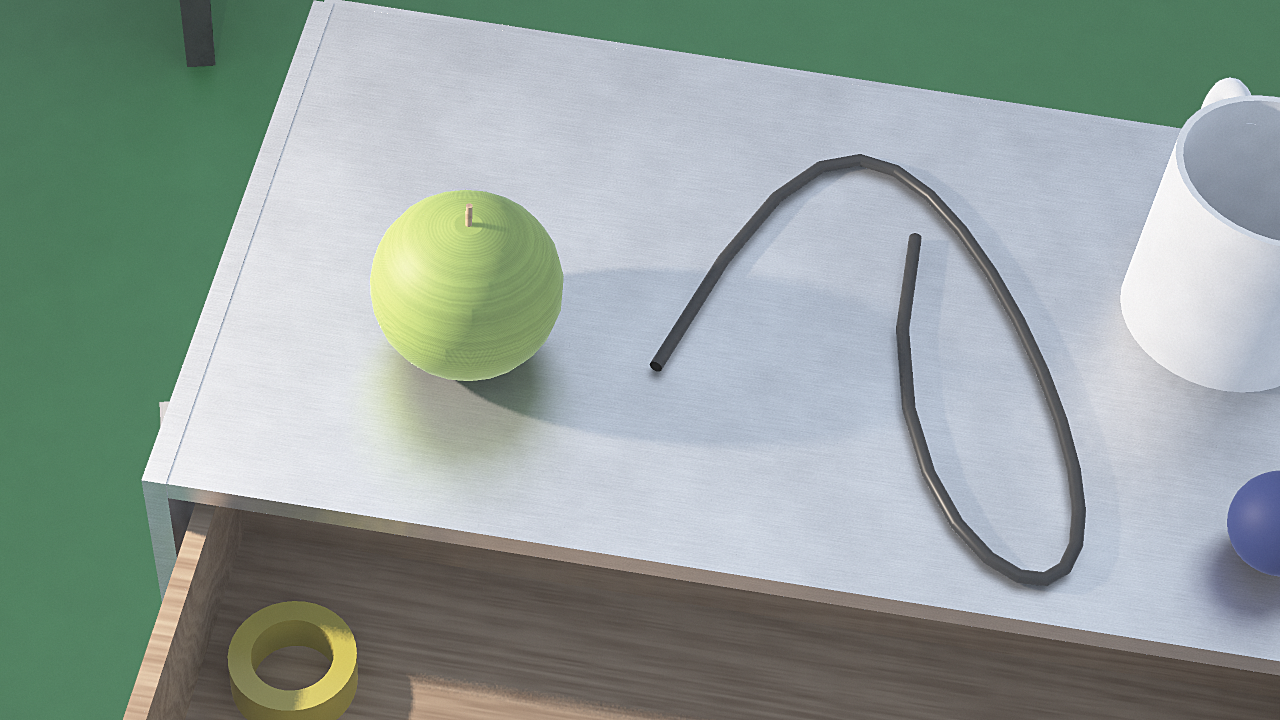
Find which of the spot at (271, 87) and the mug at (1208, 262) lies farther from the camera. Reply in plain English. Depth comparison of the spot at (271, 87) and the mug at (1208, 262): the farther is the spot at (271, 87).
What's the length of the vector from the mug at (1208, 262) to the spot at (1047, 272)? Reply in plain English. As the crow flies, the mug at (1208, 262) to the spot at (1047, 272) is 3.6 inches.
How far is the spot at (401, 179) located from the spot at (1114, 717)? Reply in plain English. A straight line from the spot at (401, 179) to the spot at (1114, 717) would be 14.6 inches long.
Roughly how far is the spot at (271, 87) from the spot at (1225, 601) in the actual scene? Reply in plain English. The distance separating the spot at (271, 87) and the spot at (1225, 601) is roughly 79.2 inches.
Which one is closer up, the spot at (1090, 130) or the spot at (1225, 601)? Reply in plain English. Looking at the spot at (1090, 130) and the spot at (1225, 601), what sits nearer the lens is the spot at (1225, 601).
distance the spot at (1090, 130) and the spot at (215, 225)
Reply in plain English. The estimated distance from the spot at (215, 225) to the spot at (1090, 130) is 66.4 inches.
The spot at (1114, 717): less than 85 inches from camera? Yes
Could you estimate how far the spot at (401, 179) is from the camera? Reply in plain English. Relative to the camera, the spot at (401, 179) sits at a depth of 36.1 inches.
